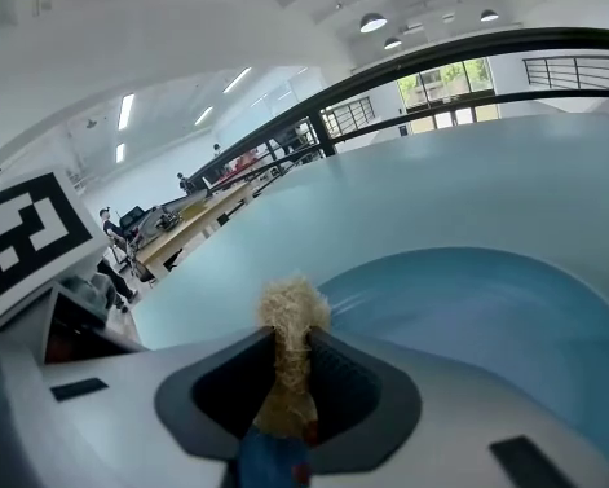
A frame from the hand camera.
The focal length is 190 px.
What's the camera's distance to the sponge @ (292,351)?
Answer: 0.099 meters
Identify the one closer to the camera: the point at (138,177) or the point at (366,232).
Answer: the point at (366,232)
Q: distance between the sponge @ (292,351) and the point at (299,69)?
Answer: 5.804 meters
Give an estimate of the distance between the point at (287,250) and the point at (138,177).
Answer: 6.462 meters
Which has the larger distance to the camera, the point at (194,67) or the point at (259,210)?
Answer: the point at (194,67)
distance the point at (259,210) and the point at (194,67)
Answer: 2.587 meters
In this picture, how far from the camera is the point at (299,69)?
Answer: 3.812 meters
